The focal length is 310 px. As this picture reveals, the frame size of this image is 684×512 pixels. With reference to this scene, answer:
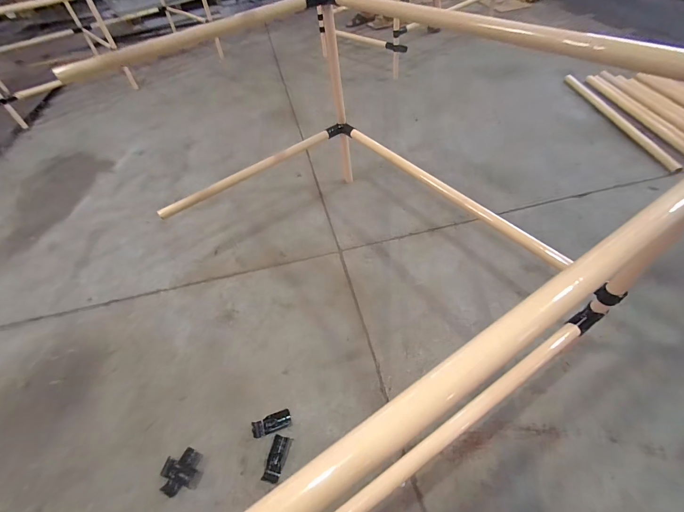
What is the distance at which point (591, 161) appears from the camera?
1.200m

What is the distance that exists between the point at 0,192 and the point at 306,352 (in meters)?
1.613

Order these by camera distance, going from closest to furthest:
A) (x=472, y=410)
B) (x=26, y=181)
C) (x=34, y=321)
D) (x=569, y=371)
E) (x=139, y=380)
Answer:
(x=472, y=410), (x=569, y=371), (x=139, y=380), (x=34, y=321), (x=26, y=181)

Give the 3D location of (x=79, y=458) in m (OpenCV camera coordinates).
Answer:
(-0.567, 0.438, 0.680)

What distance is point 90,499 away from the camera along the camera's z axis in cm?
63.3

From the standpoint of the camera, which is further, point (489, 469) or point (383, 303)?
point (383, 303)

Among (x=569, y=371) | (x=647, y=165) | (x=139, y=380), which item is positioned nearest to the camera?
(x=569, y=371)

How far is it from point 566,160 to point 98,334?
166.8cm

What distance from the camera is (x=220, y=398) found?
72.0 centimetres

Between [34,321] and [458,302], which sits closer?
[458,302]

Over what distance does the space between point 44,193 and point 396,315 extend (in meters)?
1.540

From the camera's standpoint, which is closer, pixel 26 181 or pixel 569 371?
pixel 569 371

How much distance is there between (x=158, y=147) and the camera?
1610 mm

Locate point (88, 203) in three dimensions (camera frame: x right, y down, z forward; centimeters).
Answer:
(-100.6, -21.1, 125.1)

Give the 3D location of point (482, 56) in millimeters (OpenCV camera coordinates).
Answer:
(905, -1284, 2026)

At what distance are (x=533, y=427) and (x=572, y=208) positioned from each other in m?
0.741

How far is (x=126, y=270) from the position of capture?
1.031 metres

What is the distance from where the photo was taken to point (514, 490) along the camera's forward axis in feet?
1.862

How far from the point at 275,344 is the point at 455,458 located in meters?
0.462

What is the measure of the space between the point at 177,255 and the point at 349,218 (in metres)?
0.585

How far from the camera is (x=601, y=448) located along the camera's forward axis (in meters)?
0.600

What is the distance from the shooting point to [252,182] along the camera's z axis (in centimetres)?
124.8

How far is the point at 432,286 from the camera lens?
0.861m
